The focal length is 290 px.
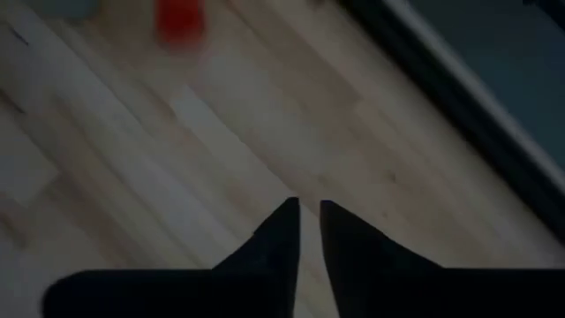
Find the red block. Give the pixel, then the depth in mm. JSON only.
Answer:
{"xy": [179, 20], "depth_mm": 224}

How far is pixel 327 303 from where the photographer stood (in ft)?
0.740

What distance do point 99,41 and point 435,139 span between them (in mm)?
277

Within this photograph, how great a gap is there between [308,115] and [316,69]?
37 millimetres

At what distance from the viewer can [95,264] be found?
0.726ft

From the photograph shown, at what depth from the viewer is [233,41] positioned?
0.225 m

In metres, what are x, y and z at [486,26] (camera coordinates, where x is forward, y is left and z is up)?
(0.238, -0.170, 0.112)

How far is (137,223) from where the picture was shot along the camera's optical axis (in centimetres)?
22.2

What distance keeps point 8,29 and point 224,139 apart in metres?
0.188

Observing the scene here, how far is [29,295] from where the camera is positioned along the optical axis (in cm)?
22.0

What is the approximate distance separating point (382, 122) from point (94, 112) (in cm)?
22.7

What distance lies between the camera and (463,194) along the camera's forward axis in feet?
0.751

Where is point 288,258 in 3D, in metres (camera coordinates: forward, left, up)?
(0.069, -0.001, -0.024)

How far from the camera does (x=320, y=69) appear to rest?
0.227 meters

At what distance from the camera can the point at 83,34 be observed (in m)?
0.222
